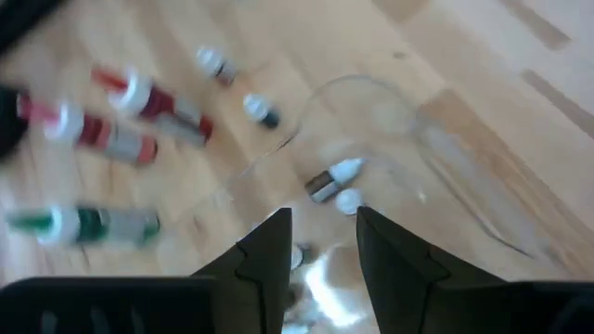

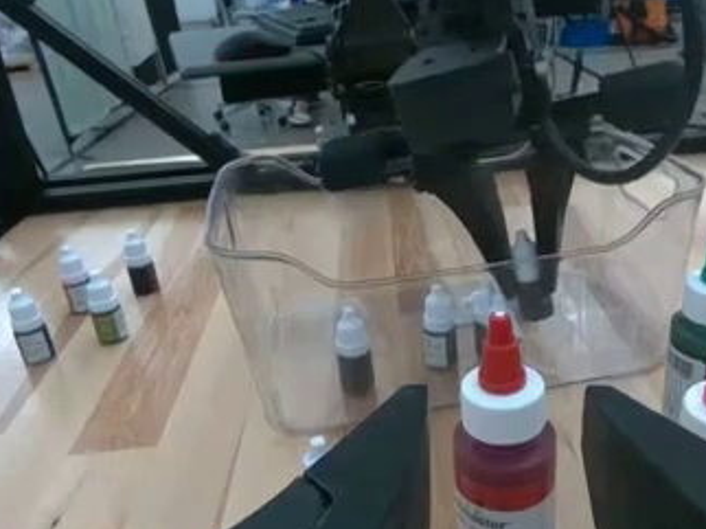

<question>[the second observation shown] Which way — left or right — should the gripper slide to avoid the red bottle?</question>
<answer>left</answer>
